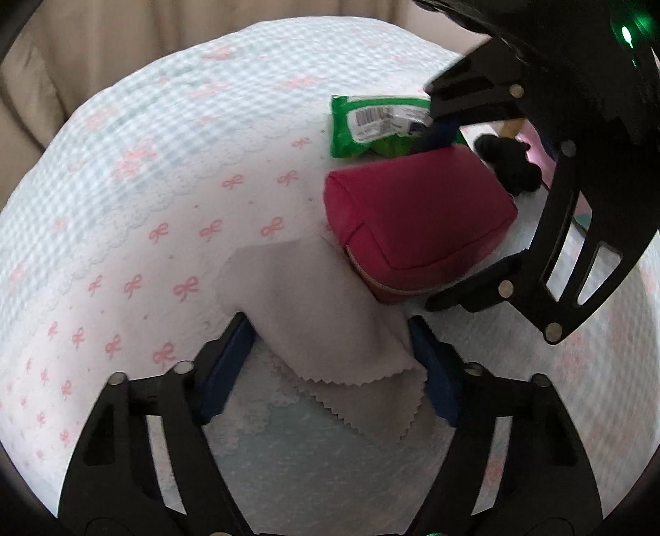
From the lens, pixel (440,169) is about 12 centimeters away.
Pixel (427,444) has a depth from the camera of 8 centimeters.
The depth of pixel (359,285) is 11 centimeters.
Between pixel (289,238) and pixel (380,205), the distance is 5 centimeters.
